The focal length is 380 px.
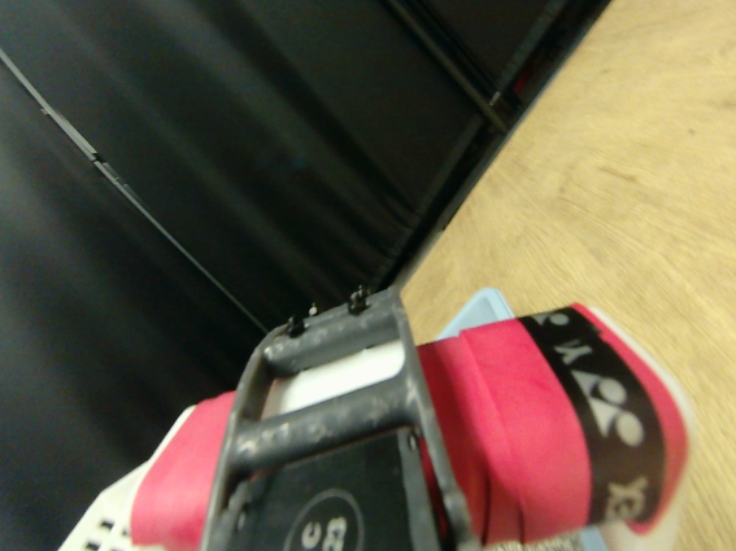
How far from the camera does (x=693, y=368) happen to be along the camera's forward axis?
0.16 meters

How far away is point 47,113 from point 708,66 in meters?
0.71

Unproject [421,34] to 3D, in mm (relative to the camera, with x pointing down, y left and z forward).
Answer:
(-300, -66, 451)

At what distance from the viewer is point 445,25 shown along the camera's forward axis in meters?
0.45

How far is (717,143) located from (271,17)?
1.520 feet

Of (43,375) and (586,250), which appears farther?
(43,375)

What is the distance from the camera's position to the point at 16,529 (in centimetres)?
42.1

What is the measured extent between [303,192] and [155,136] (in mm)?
214

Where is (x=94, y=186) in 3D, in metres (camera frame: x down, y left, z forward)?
(-0.126, 0.390, 0.511)

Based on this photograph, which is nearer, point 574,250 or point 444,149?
point 574,250

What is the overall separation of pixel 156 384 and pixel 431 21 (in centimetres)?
58.4

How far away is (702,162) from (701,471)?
15.3 centimetres

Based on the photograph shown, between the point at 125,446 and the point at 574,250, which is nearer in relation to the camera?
the point at 574,250

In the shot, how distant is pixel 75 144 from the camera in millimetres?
491

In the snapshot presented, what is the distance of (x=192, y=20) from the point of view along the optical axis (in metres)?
0.44

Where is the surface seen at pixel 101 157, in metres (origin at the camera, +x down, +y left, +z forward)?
(-0.164, 0.373, 0.500)

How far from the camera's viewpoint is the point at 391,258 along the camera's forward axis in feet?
1.90

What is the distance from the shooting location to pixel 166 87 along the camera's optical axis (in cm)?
46.8

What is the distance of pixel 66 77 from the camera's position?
463 millimetres

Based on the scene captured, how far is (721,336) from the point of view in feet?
0.50

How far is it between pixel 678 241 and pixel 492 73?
37.5cm
